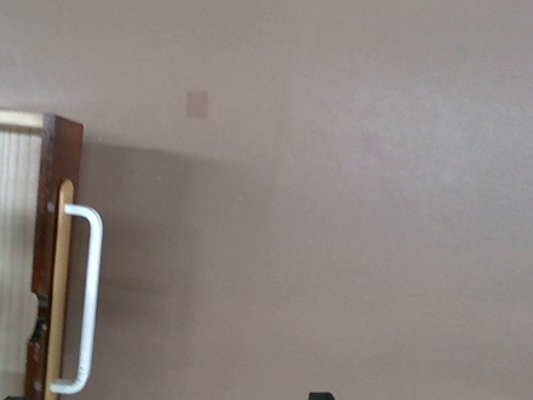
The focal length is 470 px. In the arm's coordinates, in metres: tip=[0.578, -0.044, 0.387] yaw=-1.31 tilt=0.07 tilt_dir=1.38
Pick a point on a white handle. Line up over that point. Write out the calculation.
White handle: at (61, 386)
Where the gripper would land: (210, 228)
Gap right in the picture: about -0.133 m
Gap up in the picture: about -0.126 m
Picture right, in the arm's axes = (cos(yaw), sin(yaw)) = (cos(-1.31), sin(-1.31)) = (0.258, -0.966)
Picture up, in the arm's axes = (-sin(yaw), cos(yaw)) = (0.966, 0.258)
Move = gap right * picture right + gap up * picture up = -0.133 * (0.258, -0.966) + (-0.126) * (0.966, 0.258) = (-0.156, 0.096) m
Target = tip + move = (0.578, -0.044) + (-0.156, 0.096) = (0.422, 0.052) m
Distance to move = sqrt((-0.156)^2 + 0.096^2) = 0.183 m
Lined up before the move (within 0.02 m)? 0.183 >= 0.02, so no
